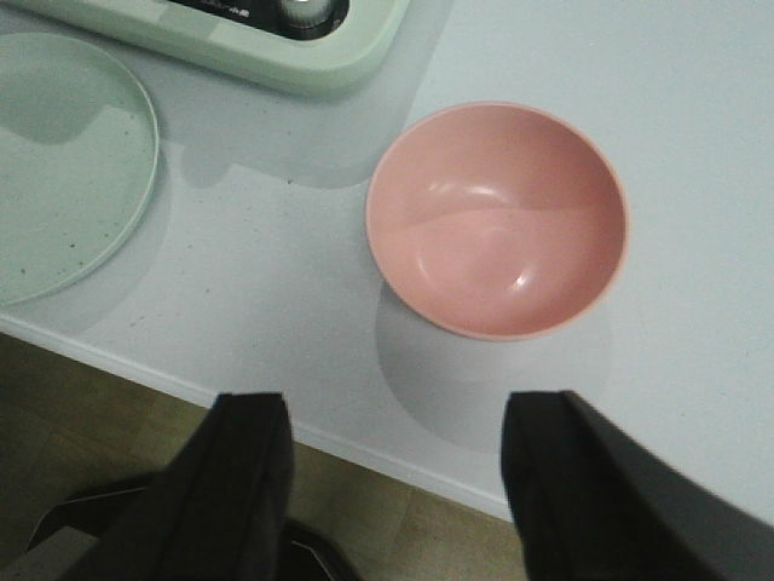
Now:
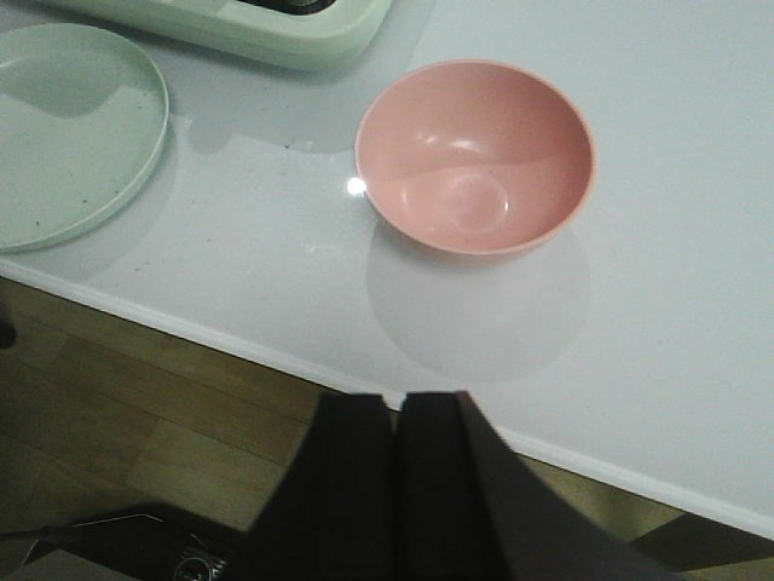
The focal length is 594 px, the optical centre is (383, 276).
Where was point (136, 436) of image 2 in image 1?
[138, 405]
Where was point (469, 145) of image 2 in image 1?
[487, 190]
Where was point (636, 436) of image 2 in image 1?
hidden
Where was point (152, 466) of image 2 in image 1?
[155, 435]
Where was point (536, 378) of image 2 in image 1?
hidden
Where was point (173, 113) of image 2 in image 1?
[164, 139]
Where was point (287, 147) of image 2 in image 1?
[289, 181]
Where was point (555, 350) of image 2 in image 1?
hidden
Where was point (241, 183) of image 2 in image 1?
[240, 224]
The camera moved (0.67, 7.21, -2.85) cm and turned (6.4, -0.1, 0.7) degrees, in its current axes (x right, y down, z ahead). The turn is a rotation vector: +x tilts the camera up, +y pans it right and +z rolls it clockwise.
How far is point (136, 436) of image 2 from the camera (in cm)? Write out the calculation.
Match in image 1: (138, 405)
Lens distortion: small
Without the rotation = (138, 405) rotated by (-6.4, 0.1, -0.7) degrees = (134, 480)
Shift in y = 480 - 436 = 44 px
Pixels from centre = 480 - 276 = 204 px
Depth = (focal length * move down - pixels from centre * move ahead) / shift = (594 * 7.21 - 204 * (-2.85)) / 44 = (4282.74 - (-581.4)) / 44 = 4864.14 / 44 = 110.5 cm
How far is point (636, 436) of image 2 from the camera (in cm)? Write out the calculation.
Match in image 1: hidden, so can't triangulate
Estimated depth: about 32.4 cm
